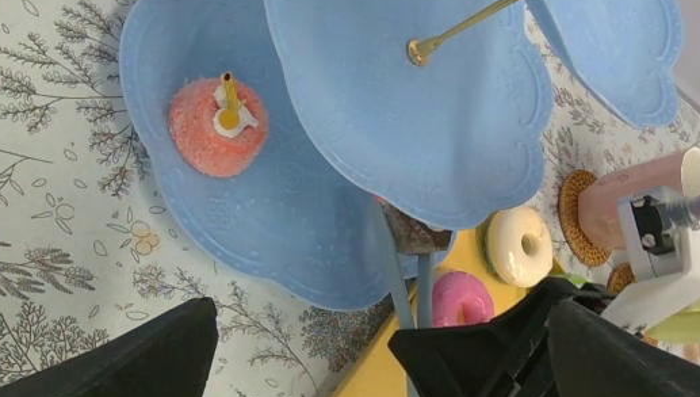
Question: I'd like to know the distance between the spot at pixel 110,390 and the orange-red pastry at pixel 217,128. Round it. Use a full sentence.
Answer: The estimated distance from the orange-red pastry at pixel 217,128 to the spot at pixel 110,390 is 0.22 m.

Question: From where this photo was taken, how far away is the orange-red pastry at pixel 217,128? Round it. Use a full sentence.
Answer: Seen from the camera, the orange-red pastry at pixel 217,128 lies at a depth of 0.31 m.

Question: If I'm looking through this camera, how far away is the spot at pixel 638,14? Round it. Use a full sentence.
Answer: The distance from the camera to the spot at pixel 638,14 is 0.26 m.

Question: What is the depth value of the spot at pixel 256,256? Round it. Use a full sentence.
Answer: The distance from the camera to the spot at pixel 256,256 is 0.34 m.

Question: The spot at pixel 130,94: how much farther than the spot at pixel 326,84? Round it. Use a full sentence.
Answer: Measured from the camera, the spot at pixel 130,94 sits behind the spot at pixel 326,84 by 0.04 m.

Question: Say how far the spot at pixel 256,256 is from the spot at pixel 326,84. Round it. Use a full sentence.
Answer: The spot at pixel 256,256 and the spot at pixel 326,84 are 0.12 m apart.

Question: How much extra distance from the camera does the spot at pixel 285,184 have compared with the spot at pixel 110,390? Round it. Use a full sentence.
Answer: The depth offset of the spot at pixel 285,184 relative to the spot at pixel 110,390 is 0.27 m.

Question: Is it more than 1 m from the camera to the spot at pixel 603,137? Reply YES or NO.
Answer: NO

